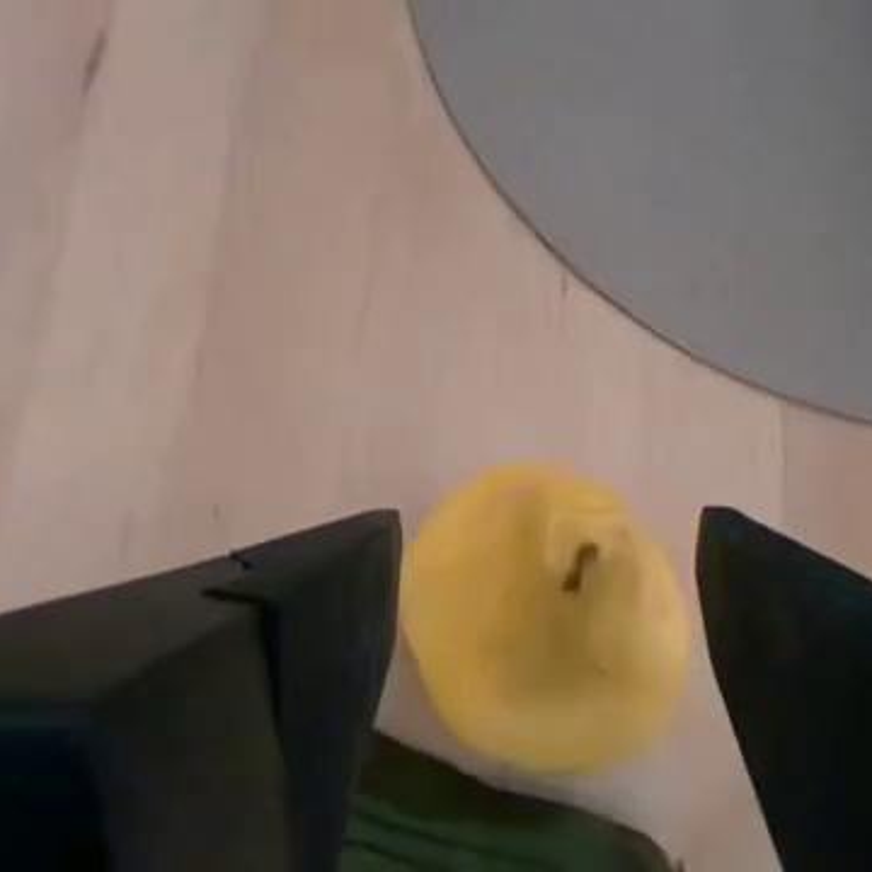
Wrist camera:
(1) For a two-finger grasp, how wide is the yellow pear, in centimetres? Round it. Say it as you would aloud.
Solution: six centimetres
